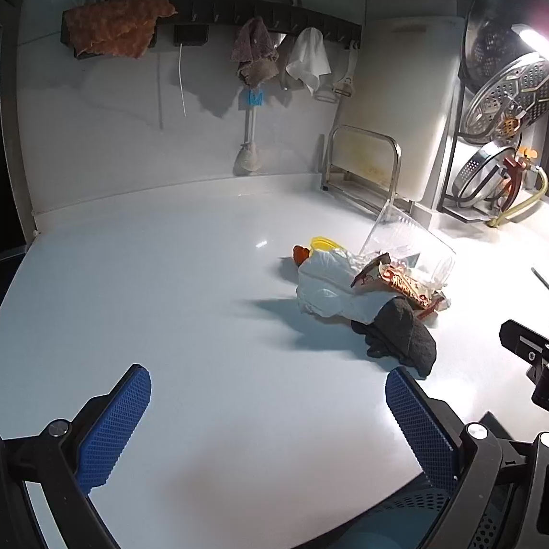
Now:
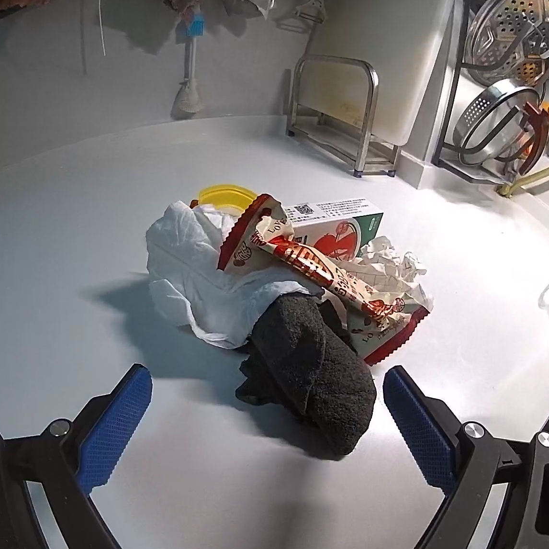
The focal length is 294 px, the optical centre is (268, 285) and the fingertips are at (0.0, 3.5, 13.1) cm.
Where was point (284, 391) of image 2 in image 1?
[394, 345]
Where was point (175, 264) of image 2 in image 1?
[320, 283]
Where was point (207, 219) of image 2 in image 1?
[338, 255]
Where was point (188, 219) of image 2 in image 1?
[327, 255]
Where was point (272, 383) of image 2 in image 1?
[388, 342]
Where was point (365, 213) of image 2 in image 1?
[411, 254]
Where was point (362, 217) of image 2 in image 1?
[410, 257]
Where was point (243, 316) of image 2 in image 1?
[369, 309]
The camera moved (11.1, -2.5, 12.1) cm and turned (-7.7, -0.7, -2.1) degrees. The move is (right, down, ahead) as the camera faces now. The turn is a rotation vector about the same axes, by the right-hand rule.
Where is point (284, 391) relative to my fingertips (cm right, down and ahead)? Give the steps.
Same point in image 1: (394, 345)
Lens distortion: too large to triangulate
Depth ≈ 13.6 cm
Right of the camera ≈ 0.7 cm
Down from the camera ≈ 5.1 cm
From the fingertips = (right, down, depth) − fingertips = (0.7, 5.1, 13.6) − (0.0, 3.5, 13.1) = (0.7, 1.6, 0.5) cm
If I closed now, would that point be between the fingertips? maybe
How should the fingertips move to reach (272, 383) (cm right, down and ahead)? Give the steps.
Same point in image 1: (388, 342)
Lens distortion: too large to triangulate
Depth ≈ 14.1 cm
Right of the camera ≈ 0.2 cm
Down from the camera ≈ 4.9 cm
From the fingertips = (right, down, depth) − fingertips = (0.2, 4.9, 14.1) − (0.0, 3.5, 13.1) = (0.2, 1.4, 1.0) cm
If I closed now, would that point be between the fingertips? maybe
